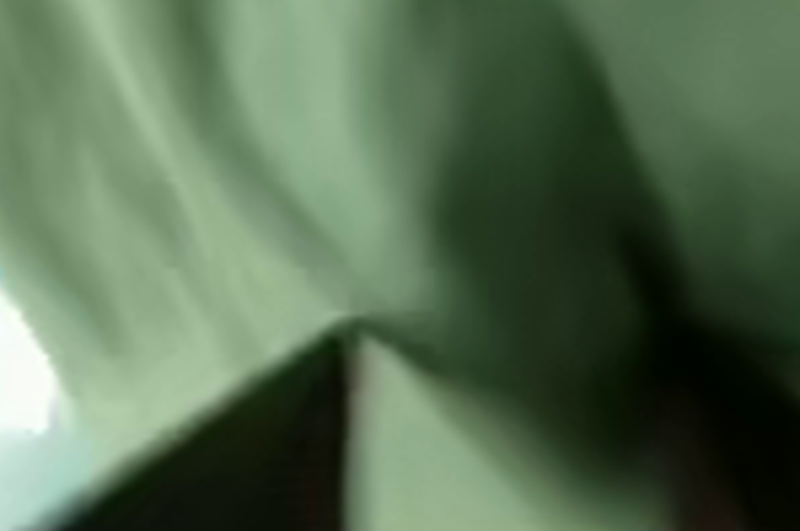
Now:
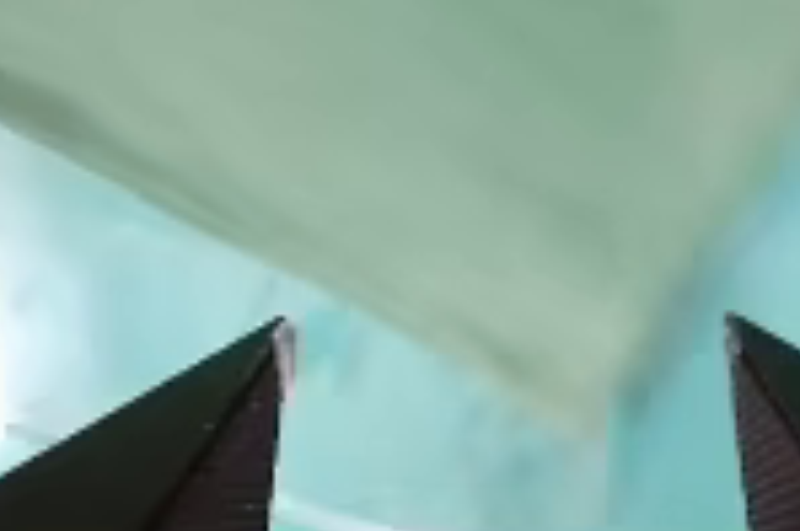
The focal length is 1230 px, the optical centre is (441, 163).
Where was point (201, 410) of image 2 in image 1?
on the gripper
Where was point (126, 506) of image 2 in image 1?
on the gripper
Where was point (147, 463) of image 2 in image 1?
on the gripper
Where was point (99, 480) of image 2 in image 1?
on the gripper
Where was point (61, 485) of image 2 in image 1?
on the gripper
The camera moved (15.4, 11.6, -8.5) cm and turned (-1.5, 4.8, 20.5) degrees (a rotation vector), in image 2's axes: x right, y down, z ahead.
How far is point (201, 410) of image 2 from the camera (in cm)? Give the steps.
Same point in image 1: it moves with the camera, so can't triangulate
Depth by eye ≈ 13.5 cm
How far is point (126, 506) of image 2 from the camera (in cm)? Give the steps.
Same point in image 1: it moves with the camera, so can't triangulate
Depth by eye ≈ 11.3 cm
